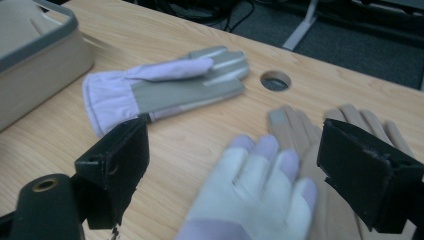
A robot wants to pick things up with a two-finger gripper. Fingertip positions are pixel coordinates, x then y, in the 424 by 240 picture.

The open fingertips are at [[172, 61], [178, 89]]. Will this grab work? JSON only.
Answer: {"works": true}

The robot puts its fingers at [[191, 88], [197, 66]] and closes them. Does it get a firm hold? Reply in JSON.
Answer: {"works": true}

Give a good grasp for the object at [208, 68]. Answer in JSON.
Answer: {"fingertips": [[161, 60], [174, 89]]}

